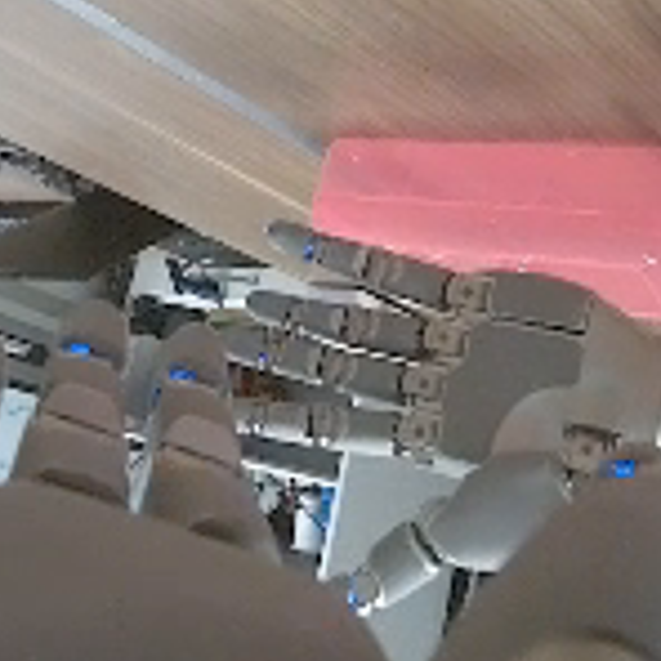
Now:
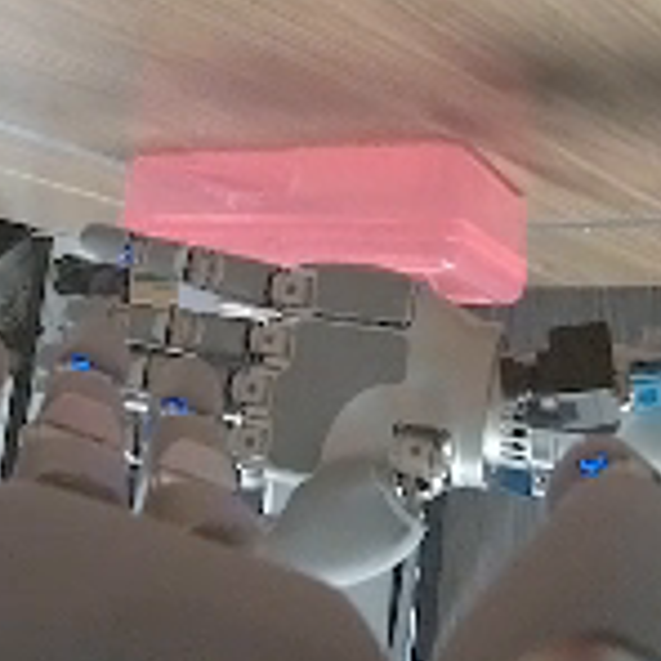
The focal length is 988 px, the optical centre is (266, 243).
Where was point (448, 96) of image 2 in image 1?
out of view
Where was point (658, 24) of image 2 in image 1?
out of view
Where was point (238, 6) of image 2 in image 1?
out of view
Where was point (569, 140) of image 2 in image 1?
out of view
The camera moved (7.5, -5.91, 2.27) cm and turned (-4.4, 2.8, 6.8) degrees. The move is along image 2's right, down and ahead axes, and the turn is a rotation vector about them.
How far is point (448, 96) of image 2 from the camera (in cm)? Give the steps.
Same point in image 1: out of view, so can't triangulate
Estimated depth: about 40.5 cm
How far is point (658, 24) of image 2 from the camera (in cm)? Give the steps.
Same point in image 1: out of view, so can't triangulate
Estimated depth: about 31.7 cm
